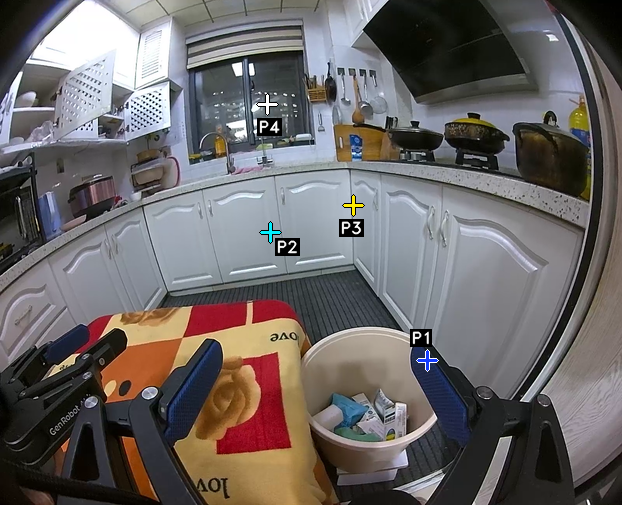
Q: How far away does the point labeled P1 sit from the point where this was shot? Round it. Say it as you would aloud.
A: Ten centimetres.
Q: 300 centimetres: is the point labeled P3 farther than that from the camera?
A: No.
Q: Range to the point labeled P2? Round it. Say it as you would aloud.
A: One hundred forty-nine centimetres.
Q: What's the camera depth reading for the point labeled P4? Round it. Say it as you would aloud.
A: One hundred sixty-seven centimetres.
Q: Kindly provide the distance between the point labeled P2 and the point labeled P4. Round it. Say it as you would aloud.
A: One hundred twenty-four centimetres.
